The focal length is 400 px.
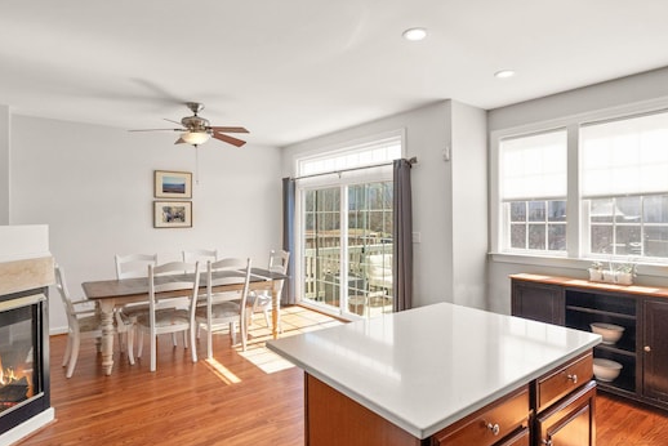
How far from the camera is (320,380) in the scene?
1459 mm

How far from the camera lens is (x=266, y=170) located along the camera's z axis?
22.2 feet

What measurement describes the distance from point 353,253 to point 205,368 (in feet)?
8.26

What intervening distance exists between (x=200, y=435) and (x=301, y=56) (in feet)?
9.15

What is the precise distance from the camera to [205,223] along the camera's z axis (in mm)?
6187

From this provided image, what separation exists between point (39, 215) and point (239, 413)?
3.81 m

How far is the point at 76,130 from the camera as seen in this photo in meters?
5.26

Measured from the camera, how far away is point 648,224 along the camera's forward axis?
10.6 feet

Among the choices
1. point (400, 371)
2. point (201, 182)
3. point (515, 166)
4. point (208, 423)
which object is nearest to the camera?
point (400, 371)

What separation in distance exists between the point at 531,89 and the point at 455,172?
1029 mm

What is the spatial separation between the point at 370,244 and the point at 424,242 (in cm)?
112

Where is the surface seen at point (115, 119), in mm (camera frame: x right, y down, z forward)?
(-2664, -1269, 5083)

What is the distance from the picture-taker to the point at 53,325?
5.11 m

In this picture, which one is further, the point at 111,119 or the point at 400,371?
the point at 111,119

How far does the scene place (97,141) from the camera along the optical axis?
5.39 m

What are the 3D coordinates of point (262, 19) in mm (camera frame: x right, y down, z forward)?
(-440, -1269, 2541)

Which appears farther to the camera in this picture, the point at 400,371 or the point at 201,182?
the point at 201,182

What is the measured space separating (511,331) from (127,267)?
515 cm

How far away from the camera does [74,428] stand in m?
2.81

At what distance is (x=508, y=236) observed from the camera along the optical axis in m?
4.27

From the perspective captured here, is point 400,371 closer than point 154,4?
Yes

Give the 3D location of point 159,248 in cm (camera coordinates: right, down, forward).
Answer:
(-246, 36, 581)

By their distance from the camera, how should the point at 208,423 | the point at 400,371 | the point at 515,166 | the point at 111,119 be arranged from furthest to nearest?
the point at 111,119 > the point at 515,166 > the point at 208,423 > the point at 400,371
